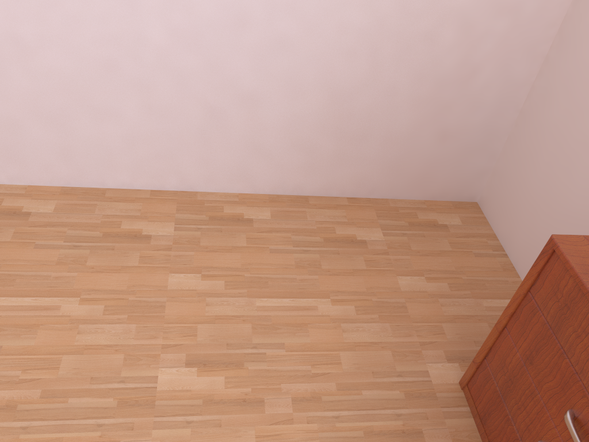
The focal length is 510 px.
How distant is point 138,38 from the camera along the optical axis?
1.65 m

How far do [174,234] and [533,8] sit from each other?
147 centimetres

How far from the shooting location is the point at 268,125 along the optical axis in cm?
191

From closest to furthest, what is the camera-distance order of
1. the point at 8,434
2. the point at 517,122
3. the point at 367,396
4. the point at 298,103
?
the point at 8,434, the point at 367,396, the point at 298,103, the point at 517,122

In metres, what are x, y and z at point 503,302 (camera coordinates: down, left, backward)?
(0.29, -0.75, -1.84)

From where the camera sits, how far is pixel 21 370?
55.4 inches

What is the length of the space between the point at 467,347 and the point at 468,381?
17cm

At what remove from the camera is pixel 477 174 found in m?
2.18

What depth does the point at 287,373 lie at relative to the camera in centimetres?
151

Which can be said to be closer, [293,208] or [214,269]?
[214,269]

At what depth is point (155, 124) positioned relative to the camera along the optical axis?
6.11ft

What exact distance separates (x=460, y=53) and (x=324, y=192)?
0.75 meters

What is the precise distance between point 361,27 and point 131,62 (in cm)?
78

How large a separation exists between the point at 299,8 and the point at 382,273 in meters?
0.95

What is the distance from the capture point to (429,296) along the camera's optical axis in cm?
181

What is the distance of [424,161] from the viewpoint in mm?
2103

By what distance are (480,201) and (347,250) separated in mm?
727

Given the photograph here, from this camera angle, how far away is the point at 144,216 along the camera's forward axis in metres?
1.94

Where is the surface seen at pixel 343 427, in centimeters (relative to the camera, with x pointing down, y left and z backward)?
(57, -14, -141)

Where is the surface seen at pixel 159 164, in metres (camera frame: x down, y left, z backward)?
(-0.22, 0.52, -1.98)

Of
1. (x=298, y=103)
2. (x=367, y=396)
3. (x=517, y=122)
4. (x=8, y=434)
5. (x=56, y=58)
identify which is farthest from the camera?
(x=517, y=122)

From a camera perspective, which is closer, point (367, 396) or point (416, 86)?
point (367, 396)

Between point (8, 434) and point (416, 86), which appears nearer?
point (8, 434)
